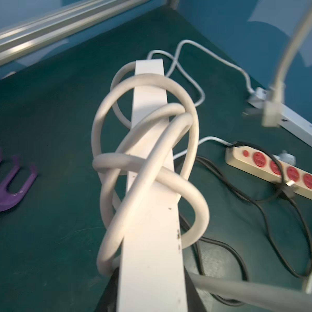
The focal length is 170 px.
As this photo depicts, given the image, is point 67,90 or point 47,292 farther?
point 67,90

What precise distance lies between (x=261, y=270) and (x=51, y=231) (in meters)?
0.392

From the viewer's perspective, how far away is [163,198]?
8.1 cm

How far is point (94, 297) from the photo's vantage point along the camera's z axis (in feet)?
0.802

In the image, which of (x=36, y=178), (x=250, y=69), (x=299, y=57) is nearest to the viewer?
(x=36, y=178)

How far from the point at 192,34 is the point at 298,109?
402 mm

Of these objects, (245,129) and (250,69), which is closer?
(245,129)

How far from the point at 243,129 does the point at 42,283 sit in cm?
52.2

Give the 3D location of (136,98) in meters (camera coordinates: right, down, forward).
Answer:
(-0.014, -0.035, 0.118)

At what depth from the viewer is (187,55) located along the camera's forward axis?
532mm

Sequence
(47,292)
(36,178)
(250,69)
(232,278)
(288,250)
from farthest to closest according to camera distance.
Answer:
1. (250,69)
2. (288,250)
3. (232,278)
4. (36,178)
5. (47,292)

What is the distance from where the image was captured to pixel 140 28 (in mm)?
522

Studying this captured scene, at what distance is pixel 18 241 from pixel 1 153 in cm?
14.3

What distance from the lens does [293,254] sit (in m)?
0.371

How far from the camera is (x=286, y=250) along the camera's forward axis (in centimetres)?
37.0

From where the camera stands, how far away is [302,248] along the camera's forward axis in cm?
38.4

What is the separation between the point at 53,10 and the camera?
358 mm

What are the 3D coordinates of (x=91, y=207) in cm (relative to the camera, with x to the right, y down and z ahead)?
(-11.3, 8.5, 29.4)

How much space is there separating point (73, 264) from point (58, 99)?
0.968 ft

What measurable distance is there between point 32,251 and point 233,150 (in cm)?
41.9

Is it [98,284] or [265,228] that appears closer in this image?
[98,284]

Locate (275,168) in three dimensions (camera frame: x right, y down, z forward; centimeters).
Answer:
(27.1, 2.9, 41.2)

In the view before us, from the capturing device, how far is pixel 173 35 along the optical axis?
0.554m
